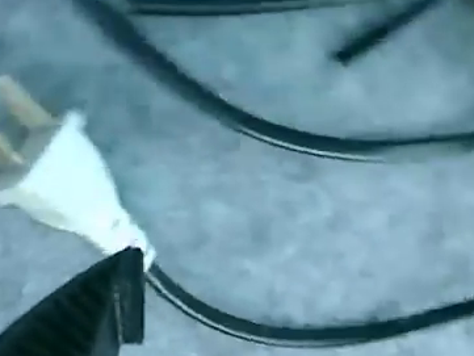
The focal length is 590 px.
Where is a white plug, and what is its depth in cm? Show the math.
Position in the image: (59, 179)
Edge pixels: (14, 205), (101, 156)
Apparent size = √((101 - 14)² + (205 - 156)²) = 100 px
Actual size ≈ 2.2 cm
Depth = focal length × actual size / apparent size = 590 × 2.2 / 100 = 13.0 cm
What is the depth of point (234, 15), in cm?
13.2
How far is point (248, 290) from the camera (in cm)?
16.2
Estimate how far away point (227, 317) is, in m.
0.161
